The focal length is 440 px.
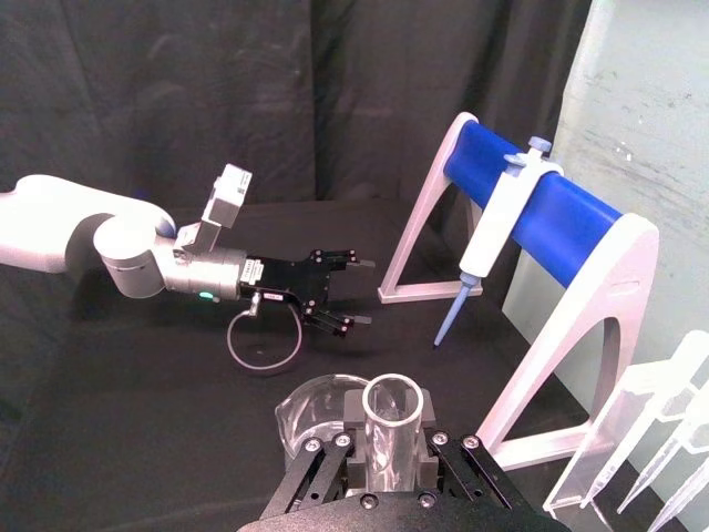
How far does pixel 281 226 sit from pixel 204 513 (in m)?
0.531

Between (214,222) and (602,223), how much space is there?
320mm

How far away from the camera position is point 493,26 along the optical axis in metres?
0.788

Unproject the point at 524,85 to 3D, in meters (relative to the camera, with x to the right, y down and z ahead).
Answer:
(0.327, -0.347, 0.829)

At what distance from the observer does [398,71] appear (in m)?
0.818

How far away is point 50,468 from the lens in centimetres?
40.6

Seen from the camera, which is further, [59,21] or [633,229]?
[59,21]

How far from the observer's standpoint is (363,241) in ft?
2.640

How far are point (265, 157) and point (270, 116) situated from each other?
8.2 cm

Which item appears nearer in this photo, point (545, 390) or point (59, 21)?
point (545, 390)

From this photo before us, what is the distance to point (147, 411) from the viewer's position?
0.465 meters

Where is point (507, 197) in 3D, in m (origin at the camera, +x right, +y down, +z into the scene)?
(0.139, -0.062, 0.391)

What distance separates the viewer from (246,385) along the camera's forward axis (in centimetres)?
50.5

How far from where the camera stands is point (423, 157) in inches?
36.33

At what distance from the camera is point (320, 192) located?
942mm

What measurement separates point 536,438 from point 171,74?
76.4cm

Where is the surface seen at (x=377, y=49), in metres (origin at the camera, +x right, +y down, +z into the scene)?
(0.043, -0.397, 0.791)

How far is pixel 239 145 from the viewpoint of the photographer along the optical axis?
826mm

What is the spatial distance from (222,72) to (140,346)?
480 millimetres

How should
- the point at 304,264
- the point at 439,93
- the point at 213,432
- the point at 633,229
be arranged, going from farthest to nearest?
the point at 439,93
the point at 304,264
the point at 213,432
the point at 633,229

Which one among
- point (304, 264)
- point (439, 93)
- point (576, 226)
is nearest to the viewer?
point (576, 226)

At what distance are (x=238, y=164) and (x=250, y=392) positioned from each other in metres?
0.503

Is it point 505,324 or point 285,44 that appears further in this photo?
point 285,44
